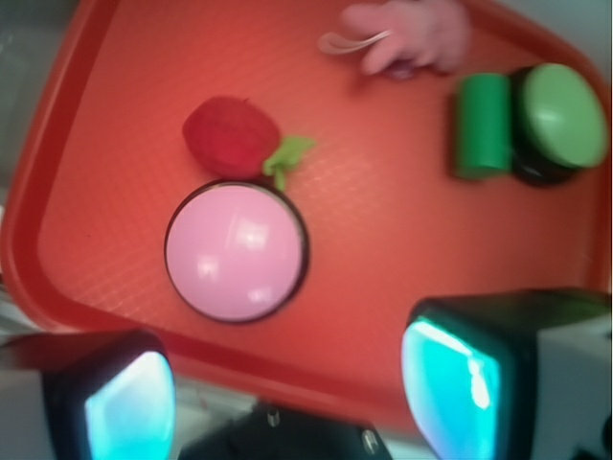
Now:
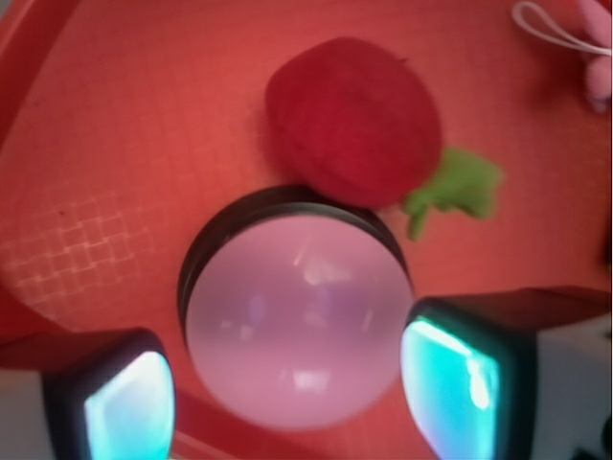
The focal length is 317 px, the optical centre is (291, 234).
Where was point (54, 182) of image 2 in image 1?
[80, 219]
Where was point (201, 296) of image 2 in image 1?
[171, 246]
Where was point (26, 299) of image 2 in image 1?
[74, 297]
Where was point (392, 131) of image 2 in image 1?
[237, 132]
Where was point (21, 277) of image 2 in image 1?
[70, 283]
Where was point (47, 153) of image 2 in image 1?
[73, 204]
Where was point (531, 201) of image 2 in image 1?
[373, 151]
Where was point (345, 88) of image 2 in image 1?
[209, 120]
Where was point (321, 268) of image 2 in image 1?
[231, 213]
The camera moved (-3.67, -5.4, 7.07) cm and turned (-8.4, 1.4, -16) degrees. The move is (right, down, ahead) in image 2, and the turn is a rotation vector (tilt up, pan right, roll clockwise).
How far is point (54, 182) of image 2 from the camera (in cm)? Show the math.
Same point in image 1: (80, 219)
Lens distortion: too large to triangulate
Estimated depth: about 11.2 cm
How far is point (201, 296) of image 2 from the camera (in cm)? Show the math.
Same point in image 1: (171, 246)
Lens distortion: small
Without the rotation = (171, 246) rotated by (8.4, -1.4, 16) degrees = (168, 164)
Disparity in y = 164 - 296 = -132 px
Pixels from centre = 164 - 234 = -70 px
Depth = (focal length * move down - pixels from centre * move ahead) / disparity = (317 * (-5.4) - (-70) * 7.07) / (-132) = (-1711.8 - (-494.9)) / (-132) = -1216.9 / (-132) = 9.2 cm
